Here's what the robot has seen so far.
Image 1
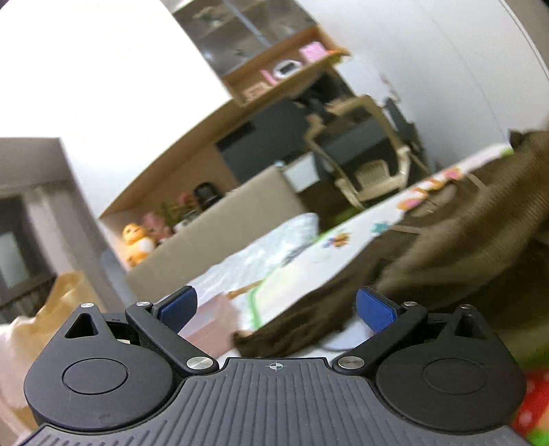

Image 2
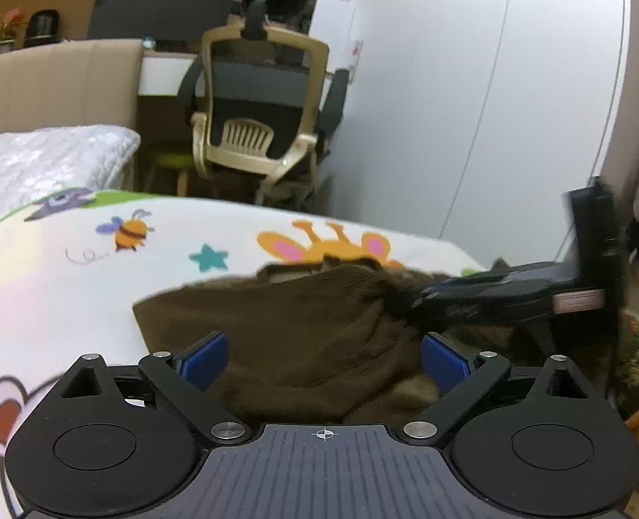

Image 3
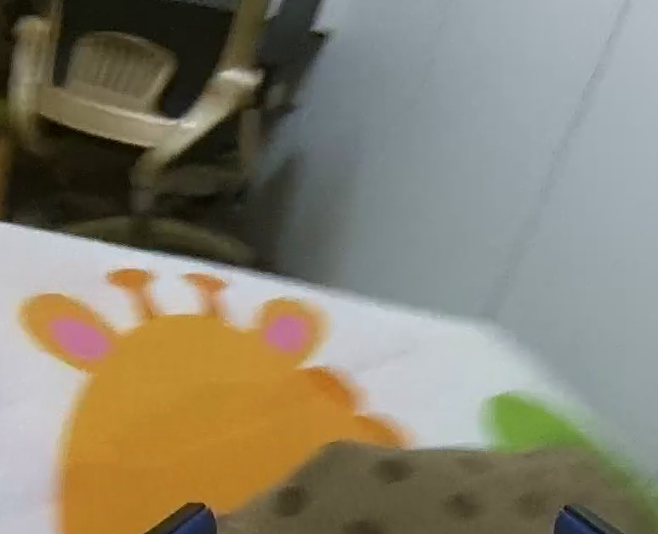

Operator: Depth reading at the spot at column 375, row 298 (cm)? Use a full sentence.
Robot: From the lens, the spot at column 375, row 298 is about 120.1 centimetres away.
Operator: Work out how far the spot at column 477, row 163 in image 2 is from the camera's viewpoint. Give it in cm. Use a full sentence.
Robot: The estimated depth of the spot at column 477, row 163 in image 2 from the camera is 81.0 centimetres.
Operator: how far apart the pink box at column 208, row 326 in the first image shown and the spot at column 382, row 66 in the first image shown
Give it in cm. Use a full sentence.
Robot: Measured point to point, the pink box at column 208, row 326 in the first image shown and the spot at column 382, row 66 in the first image shown are 163.3 centimetres apart.
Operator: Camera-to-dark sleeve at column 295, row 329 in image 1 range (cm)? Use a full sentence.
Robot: The estimated depth of the dark sleeve at column 295, row 329 in image 1 from the camera is 32.1 centimetres.
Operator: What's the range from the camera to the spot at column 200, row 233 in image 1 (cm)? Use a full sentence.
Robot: The z-distance from the camera to the spot at column 200, row 233 in image 1 is 158.2 centimetres.
